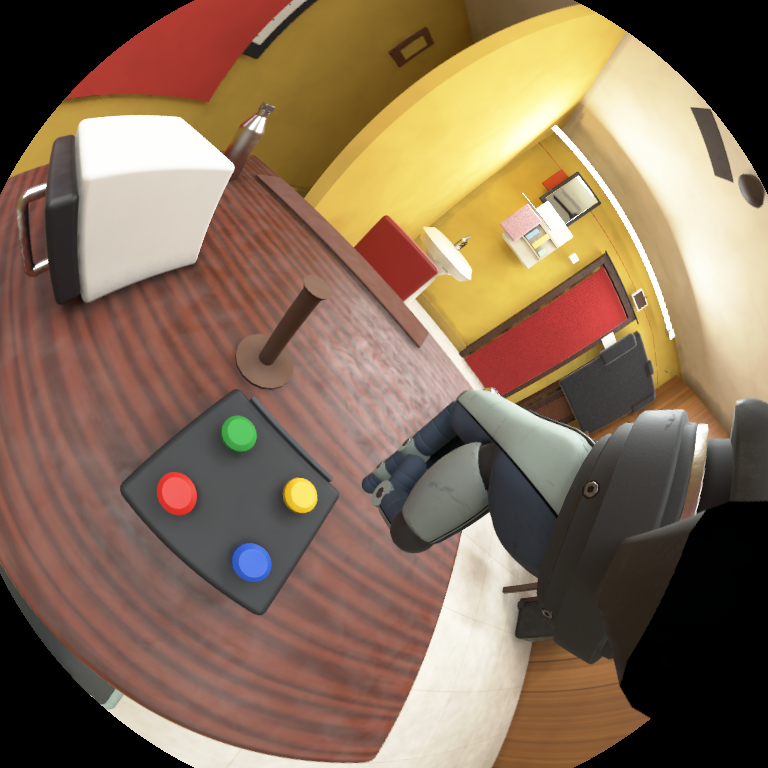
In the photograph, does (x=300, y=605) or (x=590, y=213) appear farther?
(x=590, y=213)

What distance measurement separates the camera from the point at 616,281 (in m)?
1.993

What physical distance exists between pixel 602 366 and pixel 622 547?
11.841ft

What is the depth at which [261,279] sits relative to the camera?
402 mm

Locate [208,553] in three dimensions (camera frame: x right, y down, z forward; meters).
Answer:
(-0.138, 0.133, 0.138)

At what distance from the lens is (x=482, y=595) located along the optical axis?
4.650 ft

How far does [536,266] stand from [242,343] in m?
3.234

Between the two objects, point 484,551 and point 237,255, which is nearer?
point 237,255

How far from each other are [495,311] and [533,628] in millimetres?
3536

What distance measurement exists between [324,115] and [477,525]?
3.932 meters

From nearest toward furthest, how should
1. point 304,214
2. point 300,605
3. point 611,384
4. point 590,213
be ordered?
point 300,605 → point 304,214 → point 590,213 → point 611,384

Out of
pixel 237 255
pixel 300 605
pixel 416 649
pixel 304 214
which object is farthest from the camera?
pixel 304 214

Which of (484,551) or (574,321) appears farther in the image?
(574,321)

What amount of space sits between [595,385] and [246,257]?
3.696 meters

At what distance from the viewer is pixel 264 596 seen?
14.7 cm

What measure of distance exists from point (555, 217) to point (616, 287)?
113.2 cm

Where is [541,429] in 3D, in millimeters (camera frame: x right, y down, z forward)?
(45, 13, 64)

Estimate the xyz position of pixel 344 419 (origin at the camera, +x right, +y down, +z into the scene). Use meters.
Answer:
(-0.061, 0.055, 0.392)

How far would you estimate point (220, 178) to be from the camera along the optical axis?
7.94 inches

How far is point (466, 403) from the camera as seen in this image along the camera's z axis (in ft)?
0.348

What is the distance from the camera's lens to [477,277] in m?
2.828

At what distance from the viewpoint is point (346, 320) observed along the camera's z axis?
52.0 centimetres

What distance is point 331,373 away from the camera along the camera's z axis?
419mm
